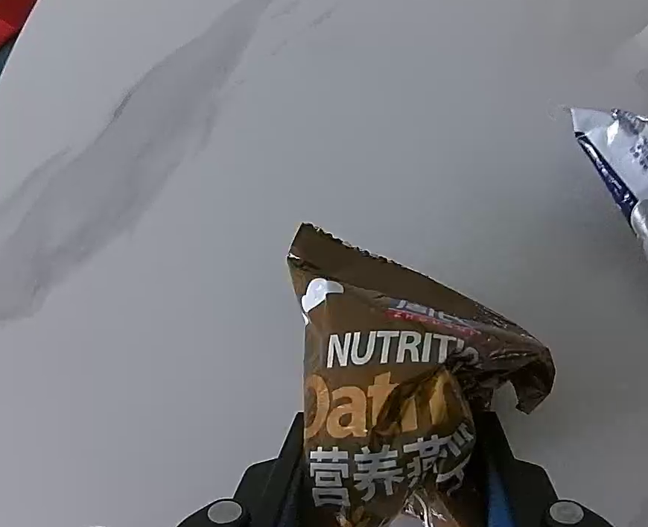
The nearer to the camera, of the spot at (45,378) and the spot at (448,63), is the spot at (45,378).
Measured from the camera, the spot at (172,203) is 175 mm away.
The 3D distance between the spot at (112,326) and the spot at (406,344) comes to 112 mm.
